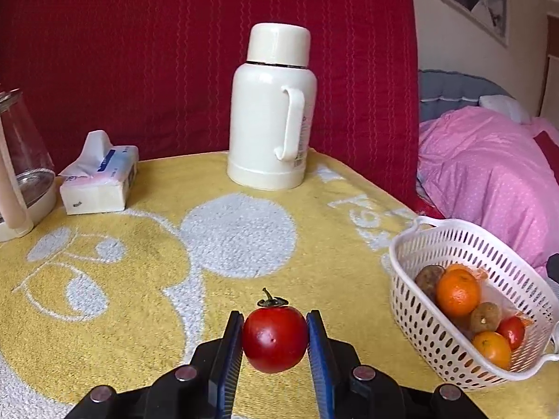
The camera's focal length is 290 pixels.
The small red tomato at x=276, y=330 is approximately 0.028 metres in width.
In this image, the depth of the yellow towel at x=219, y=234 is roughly 0.309 metres.
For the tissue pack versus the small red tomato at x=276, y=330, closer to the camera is the small red tomato.
